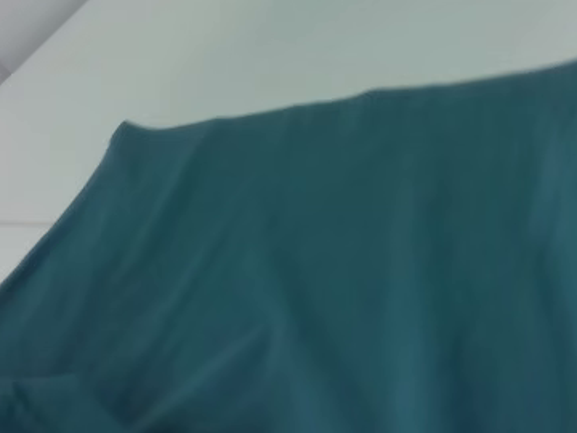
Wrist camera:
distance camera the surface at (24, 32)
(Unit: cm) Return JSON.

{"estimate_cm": 101.5}

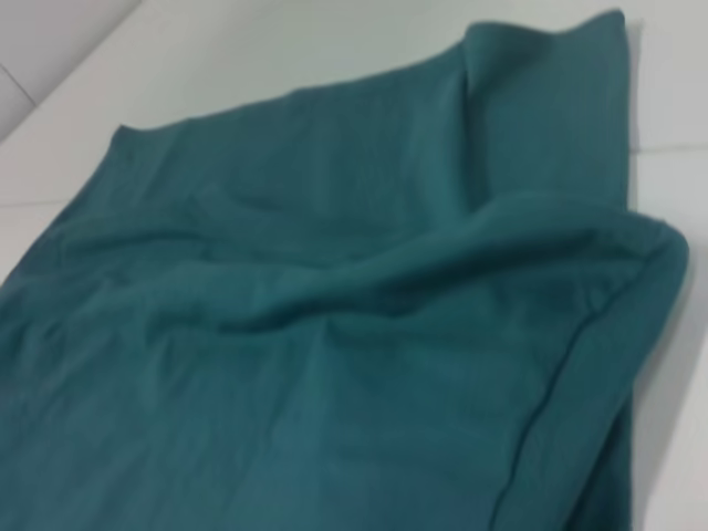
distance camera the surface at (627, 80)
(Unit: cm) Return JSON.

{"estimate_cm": 40.8}

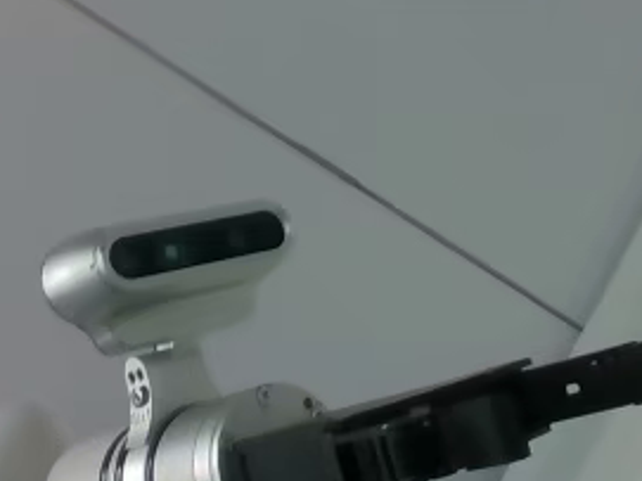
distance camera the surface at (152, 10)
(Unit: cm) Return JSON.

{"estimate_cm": 91.2}

